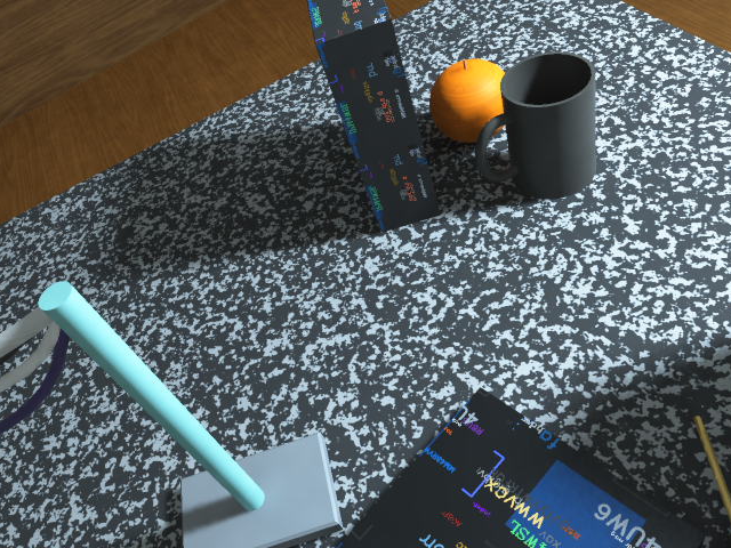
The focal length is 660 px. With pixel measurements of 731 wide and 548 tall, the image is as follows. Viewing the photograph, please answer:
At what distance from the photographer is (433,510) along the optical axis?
445 millimetres

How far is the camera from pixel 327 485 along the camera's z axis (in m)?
0.476

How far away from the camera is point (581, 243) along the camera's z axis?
0.577m

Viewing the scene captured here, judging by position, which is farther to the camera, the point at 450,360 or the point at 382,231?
the point at 382,231

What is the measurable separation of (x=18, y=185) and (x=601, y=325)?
2556mm

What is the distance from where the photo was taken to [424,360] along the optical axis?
1.779 ft

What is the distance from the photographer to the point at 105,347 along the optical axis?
0.326 meters

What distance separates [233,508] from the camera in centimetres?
48.3

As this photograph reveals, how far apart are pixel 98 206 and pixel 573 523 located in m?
0.651

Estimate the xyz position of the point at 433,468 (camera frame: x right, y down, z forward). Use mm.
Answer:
(47, 136, 464)

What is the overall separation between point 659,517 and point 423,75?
563 mm

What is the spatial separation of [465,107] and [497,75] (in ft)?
0.147

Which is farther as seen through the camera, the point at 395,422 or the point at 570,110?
the point at 570,110

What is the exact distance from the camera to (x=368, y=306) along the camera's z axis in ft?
1.948

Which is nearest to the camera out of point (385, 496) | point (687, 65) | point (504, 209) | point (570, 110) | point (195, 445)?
point (195, 445)

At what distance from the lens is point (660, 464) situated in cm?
44.4

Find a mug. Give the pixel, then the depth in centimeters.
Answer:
[548,130], 56.0 centimeters

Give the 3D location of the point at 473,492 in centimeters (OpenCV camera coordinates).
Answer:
(7.2, 14.6, 44.6)

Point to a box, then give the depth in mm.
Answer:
[375, 107], 544 mm
